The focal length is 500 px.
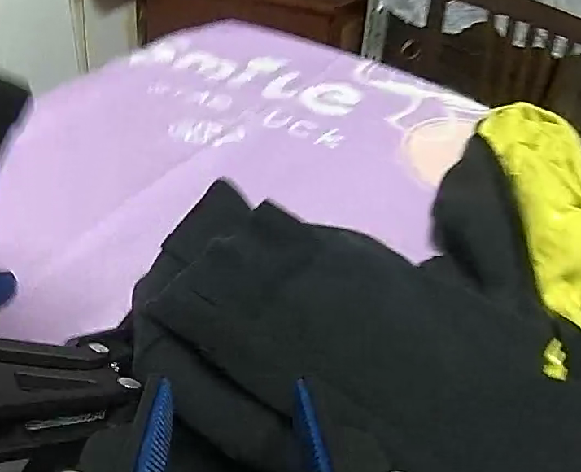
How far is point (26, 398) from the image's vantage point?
0.367 ft

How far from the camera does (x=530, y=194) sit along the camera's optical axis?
30.0 cm

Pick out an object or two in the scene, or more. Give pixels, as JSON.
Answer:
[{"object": "black jacket", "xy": [398, 351]}]

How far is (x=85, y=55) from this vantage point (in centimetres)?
120.5

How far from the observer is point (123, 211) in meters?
0.29

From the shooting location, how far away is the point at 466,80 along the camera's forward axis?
85.7 centimetres

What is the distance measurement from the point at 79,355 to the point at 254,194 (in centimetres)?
18.9

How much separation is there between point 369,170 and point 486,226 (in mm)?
102

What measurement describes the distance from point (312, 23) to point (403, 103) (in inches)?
27.37

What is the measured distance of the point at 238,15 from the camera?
111.7cm

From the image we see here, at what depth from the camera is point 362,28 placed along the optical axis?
1.11 m

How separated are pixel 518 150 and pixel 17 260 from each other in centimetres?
34.4

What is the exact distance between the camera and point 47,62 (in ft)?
3.67

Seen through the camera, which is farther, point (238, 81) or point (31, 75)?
point (31, 75)

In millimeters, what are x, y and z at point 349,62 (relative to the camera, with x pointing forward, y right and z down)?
(504, 65, -183)

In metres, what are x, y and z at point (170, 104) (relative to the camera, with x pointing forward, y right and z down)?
(0.413, -0.101, -0.115)

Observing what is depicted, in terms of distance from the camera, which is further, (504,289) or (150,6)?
(150,6)

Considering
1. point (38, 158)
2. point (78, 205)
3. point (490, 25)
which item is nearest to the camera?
point (78, 205)
